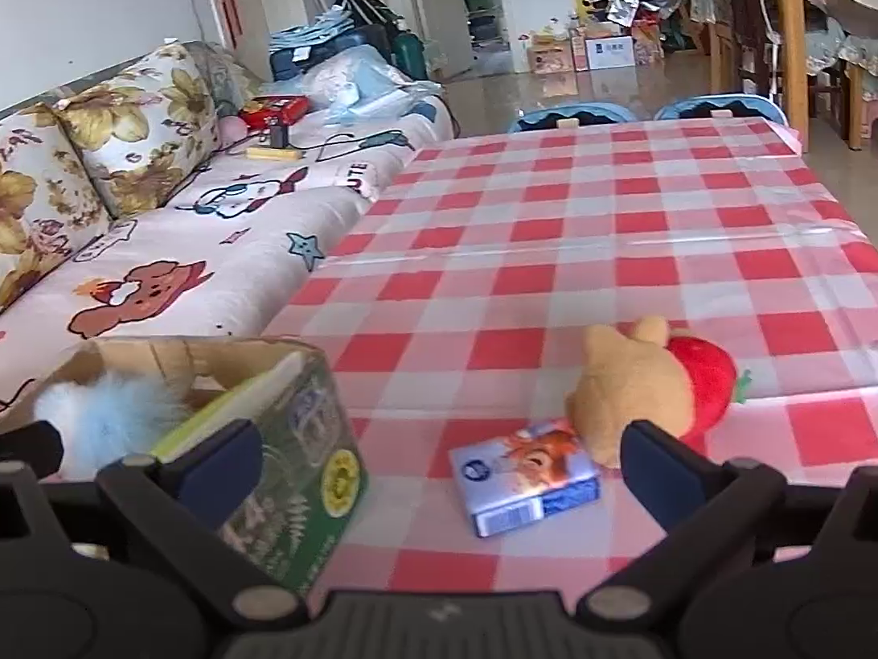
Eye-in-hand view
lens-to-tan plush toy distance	28 centimetres
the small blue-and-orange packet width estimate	7 centimetres
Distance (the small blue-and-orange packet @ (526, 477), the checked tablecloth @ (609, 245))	32 centimetres
